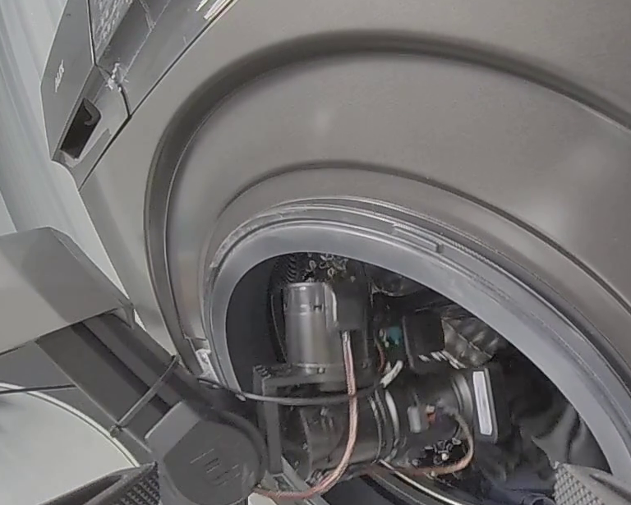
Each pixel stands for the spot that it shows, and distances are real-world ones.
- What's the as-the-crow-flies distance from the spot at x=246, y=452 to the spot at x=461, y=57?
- 20.7 centimeters
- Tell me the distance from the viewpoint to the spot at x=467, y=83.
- 11.7 centimeters
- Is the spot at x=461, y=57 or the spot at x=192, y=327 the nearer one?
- The spot at x=461, y=57
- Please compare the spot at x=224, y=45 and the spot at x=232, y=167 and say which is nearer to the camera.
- The spot at x=224, y=45
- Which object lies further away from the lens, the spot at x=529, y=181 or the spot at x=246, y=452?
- The spot at x=246, y=452
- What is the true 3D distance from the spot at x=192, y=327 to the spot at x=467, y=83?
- 31.2 centimeters
